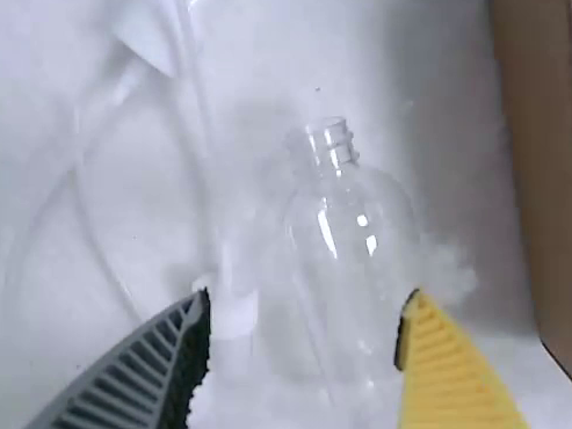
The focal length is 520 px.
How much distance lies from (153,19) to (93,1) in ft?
0.063

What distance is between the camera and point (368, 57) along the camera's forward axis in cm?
17.0

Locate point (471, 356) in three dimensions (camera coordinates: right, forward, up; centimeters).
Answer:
(3.7, 10.5, -2.8)

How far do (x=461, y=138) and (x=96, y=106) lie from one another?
0.399ft

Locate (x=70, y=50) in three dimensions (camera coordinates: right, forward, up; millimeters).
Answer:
(-69, 165, 52)

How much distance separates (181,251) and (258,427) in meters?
0.083

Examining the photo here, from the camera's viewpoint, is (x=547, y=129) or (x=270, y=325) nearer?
(x=547, y=129)

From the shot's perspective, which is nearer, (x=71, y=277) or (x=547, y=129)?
(x=547, y=129)

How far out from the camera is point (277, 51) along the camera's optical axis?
0.553 feet

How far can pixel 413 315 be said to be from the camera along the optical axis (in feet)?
0.395

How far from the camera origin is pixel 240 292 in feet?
0.635

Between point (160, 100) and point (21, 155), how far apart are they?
52 millimetres

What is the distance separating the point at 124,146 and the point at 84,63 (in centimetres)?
2.9

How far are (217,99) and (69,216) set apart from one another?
6.7 cm

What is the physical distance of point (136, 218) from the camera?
0.183 meters

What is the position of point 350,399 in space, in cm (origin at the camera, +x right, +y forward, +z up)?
(2.6, 21.0, -7.4)

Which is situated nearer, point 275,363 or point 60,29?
point 60,29

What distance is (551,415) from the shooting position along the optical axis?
0.216m

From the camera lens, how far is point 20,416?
0.206 meters

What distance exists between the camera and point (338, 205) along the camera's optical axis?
185 millimetres

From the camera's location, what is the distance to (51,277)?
0.619 ft
